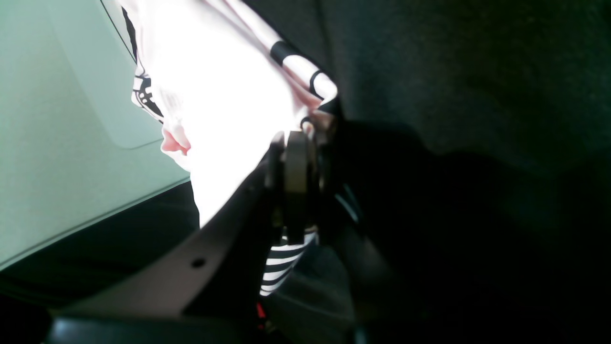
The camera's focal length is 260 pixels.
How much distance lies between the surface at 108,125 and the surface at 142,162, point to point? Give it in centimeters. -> 10.3 cm
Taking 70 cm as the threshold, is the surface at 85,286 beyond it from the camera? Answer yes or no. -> no
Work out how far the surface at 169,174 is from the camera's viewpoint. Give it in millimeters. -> 565 mm
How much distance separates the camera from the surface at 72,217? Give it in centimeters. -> 48.9 cm
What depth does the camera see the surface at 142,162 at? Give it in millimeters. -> 554 mm
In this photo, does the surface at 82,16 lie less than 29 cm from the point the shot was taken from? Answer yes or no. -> no
